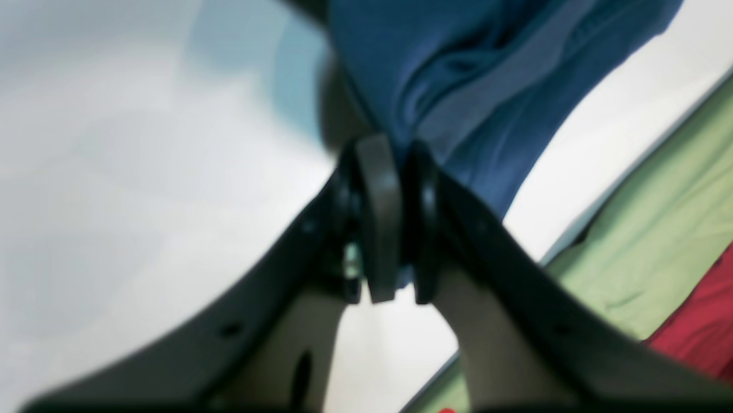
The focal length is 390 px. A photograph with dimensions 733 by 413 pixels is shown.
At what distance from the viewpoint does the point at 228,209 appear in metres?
0.152

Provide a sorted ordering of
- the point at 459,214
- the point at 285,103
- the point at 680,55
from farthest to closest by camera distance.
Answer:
the point at 680,55
the point at 285,103
the point at 459,214

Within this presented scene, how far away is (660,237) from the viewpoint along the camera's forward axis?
30.0cm

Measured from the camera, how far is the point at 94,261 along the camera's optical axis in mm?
145

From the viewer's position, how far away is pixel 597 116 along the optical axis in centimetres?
21.2

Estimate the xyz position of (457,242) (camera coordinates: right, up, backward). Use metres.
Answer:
(0.019, -0.007, -0.079)

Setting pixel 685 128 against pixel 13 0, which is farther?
pixel 685 128

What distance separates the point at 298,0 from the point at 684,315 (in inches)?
20.03

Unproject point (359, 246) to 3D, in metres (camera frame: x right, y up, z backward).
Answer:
(-0.002, -0.010, -0.100)

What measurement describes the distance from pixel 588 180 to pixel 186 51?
232mm

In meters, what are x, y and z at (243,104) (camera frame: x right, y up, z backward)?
(-0.041, 0.035, -0.135)

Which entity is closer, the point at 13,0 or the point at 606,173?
the point at 13,0

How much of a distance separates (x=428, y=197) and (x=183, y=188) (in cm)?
9.4

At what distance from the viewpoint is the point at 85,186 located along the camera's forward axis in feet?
0.426

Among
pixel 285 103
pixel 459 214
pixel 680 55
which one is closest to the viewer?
pixel 459 214

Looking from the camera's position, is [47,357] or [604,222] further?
[604,222]

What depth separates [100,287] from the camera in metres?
0.151

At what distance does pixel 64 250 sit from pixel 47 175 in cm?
2.8

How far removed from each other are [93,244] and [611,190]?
288 mm

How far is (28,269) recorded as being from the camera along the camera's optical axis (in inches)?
5.41

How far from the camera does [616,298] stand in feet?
1.070

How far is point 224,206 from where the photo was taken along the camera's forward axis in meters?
0.151

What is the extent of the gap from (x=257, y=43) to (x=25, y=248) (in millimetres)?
99
